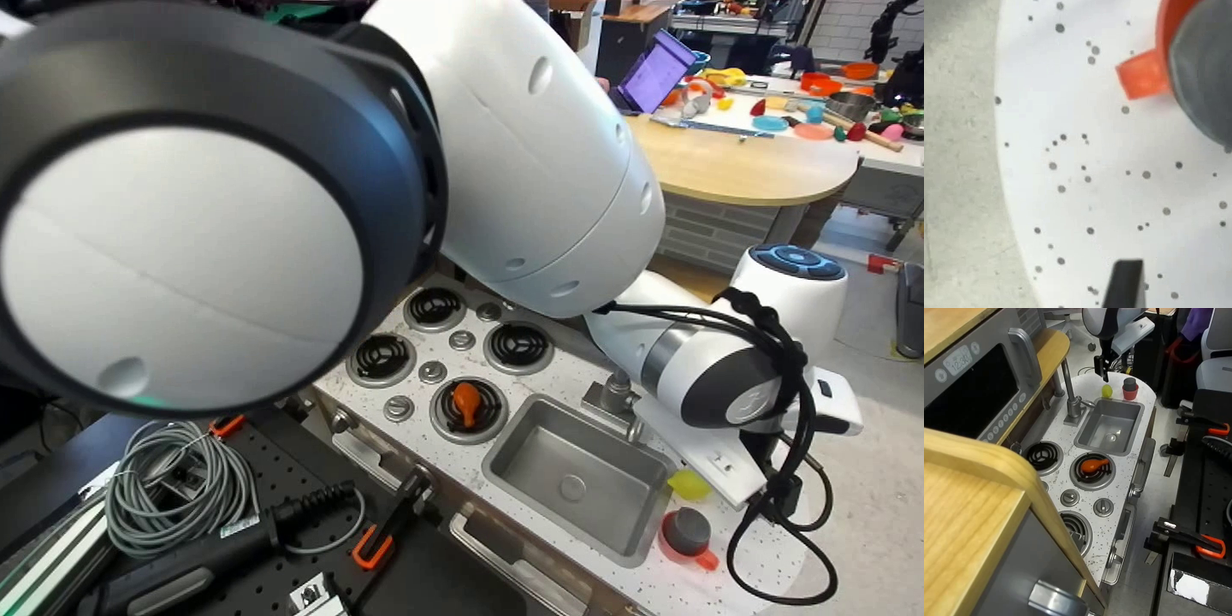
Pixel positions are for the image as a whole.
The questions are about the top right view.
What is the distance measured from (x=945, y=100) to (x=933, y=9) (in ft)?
0.369

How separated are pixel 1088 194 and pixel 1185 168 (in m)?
0.040

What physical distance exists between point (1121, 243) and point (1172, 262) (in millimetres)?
22

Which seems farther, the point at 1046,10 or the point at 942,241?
the point at 942,241

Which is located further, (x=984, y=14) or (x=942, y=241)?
(x=942, y=241)

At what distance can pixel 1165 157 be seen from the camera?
0.238m

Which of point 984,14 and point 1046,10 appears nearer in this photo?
point 1046,10

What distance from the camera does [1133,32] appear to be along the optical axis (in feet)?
0.748

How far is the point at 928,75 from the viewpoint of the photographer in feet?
2.882

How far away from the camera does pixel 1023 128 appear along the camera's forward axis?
0.831ft

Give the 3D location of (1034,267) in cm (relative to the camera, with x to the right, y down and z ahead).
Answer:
(-1.8, 4.8, 27.0)

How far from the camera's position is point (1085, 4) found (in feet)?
0.759

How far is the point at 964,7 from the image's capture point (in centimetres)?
83.1

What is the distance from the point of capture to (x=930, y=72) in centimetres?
87.5

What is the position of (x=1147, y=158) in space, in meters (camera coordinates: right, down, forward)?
(0.026, 0.002, 0.241)

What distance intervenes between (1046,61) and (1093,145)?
1.37 inches

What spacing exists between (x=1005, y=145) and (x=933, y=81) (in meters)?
0.644

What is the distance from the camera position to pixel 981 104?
861 millimetres

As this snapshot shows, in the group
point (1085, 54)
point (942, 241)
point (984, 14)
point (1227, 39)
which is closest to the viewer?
point (1227, 39)

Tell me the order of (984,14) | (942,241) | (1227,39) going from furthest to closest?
1. (942,241)
2. (984,14)
3. (1227,39)

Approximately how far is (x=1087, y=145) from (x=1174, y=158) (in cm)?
3.4

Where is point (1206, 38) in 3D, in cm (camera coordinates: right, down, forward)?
(3.1, -2.8, 15.4)

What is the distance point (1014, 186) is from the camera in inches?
10.31
